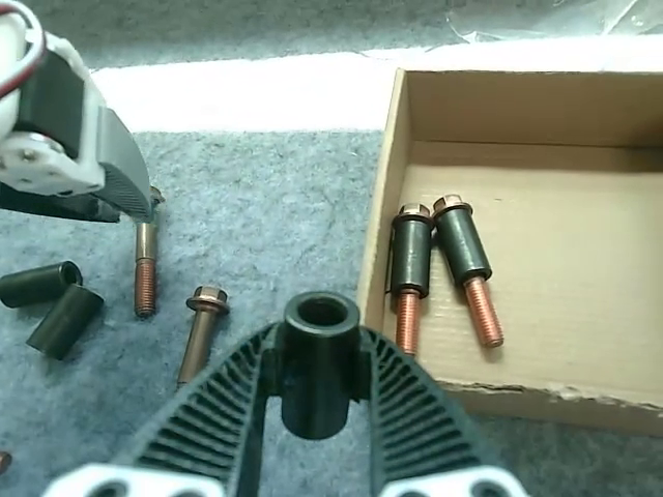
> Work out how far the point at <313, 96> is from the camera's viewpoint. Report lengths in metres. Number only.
0.309
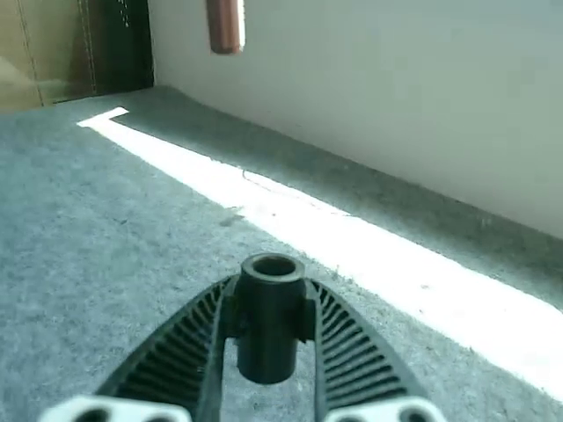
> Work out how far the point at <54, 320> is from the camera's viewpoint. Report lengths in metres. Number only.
0.271
